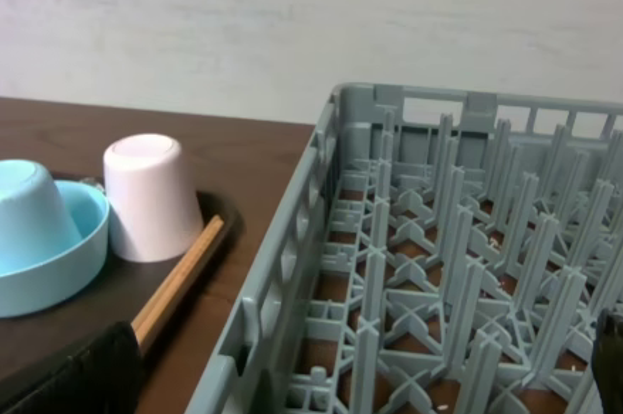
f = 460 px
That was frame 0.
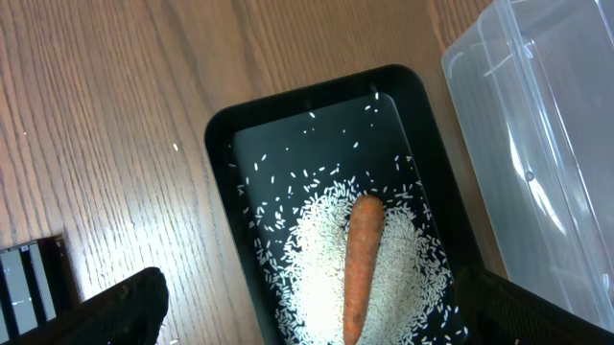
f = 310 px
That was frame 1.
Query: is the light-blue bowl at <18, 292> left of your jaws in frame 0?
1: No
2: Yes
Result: 2
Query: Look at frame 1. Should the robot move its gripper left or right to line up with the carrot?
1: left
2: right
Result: 2
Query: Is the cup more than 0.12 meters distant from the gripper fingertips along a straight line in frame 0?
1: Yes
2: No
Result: 1
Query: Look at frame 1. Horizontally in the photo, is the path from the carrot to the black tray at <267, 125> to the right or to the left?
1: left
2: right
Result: 1
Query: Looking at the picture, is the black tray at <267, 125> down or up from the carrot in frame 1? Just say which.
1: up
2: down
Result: 1
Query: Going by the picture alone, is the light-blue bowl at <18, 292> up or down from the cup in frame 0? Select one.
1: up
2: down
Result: 2
